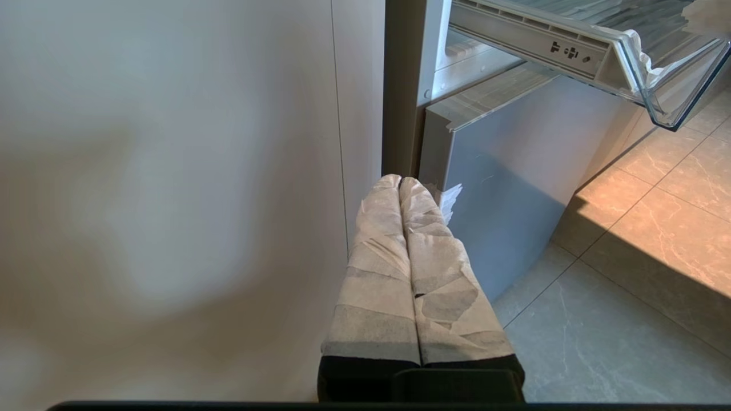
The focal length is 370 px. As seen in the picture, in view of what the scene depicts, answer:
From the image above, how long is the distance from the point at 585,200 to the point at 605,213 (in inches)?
3.33

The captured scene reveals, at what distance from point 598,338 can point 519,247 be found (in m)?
0.425

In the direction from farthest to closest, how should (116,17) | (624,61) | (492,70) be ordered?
(492,70) > (624,61) > (116,17)

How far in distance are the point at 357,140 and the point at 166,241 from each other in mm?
228

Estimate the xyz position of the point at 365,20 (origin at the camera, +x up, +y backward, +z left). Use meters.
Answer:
(0.181, -0.349, 0.001)

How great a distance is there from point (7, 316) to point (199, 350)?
20.3 centimetres

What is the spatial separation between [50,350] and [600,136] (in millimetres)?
987

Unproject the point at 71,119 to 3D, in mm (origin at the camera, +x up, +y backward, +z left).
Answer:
(59, -233, 187)

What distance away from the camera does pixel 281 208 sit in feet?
1.340

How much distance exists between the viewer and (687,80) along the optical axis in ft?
1.168

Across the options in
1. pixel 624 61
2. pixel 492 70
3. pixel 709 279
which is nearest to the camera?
pixel 624 61

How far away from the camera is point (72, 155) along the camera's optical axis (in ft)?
0.799

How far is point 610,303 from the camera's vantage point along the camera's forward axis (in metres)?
1.129

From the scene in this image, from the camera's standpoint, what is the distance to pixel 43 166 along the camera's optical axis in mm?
236

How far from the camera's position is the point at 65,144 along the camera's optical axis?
23.8 centimetres

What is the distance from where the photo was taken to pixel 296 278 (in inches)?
19.86

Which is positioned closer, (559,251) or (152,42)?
(152,42)

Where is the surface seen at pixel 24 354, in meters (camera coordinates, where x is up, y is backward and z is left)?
(-0.116, -0.295, 0.275)

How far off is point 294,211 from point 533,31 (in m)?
0.316

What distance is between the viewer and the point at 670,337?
1058 mm

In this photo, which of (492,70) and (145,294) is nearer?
(145,294)

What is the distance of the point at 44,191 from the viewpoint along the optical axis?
243 mm

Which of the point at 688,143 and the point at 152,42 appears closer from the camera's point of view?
the point at 152,42
